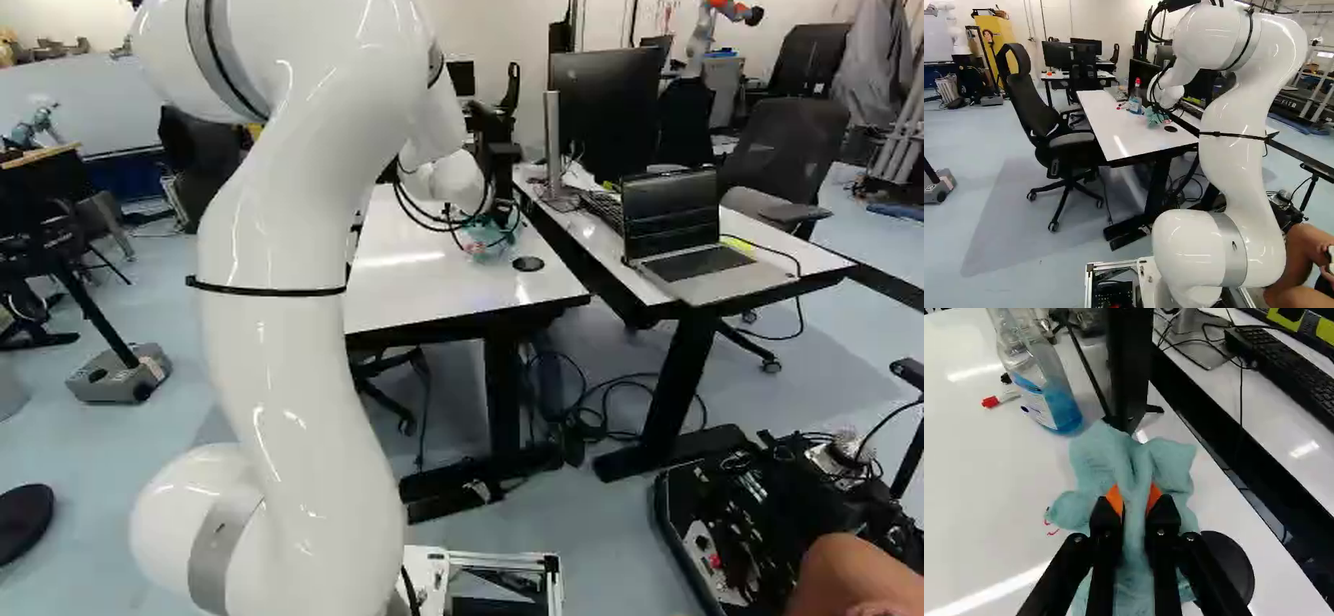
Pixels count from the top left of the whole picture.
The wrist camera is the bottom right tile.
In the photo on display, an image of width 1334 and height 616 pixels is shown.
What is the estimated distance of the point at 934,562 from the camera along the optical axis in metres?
0.238

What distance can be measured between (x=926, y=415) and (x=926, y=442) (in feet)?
0.247

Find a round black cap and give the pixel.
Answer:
(1228, 567)

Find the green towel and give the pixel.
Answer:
(1133,467)

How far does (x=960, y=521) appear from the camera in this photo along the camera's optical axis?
26.5 centimetres

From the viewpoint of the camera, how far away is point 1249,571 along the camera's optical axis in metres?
0.227

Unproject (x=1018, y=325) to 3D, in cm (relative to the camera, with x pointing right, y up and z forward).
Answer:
(-12.4, 15.3, 20.7)

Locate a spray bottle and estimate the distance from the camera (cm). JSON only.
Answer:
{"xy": [1047, 390], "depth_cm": 25.9}

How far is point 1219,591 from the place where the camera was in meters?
0.092

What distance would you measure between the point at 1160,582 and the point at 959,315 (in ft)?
3.022

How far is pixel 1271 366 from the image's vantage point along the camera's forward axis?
38.2cm

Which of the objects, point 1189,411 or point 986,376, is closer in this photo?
point 1189,411

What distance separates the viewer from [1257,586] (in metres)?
0.221

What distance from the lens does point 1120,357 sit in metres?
0.163

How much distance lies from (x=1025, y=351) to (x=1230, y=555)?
0.356m

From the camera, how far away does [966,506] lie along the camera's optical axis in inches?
10.85

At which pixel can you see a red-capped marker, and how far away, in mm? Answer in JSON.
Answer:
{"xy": [998, 400], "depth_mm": 377}

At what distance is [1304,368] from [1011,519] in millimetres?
615

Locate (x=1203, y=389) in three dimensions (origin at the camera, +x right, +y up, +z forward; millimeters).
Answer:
(158, 154, 391)

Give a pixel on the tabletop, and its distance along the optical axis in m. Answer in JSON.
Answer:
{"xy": [959, 497], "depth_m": 0.282}

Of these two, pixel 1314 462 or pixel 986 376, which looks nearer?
pixel 1314 462

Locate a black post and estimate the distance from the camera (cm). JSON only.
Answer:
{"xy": [1130, 348], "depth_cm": 16.5}

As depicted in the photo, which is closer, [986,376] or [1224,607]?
[1224,607]
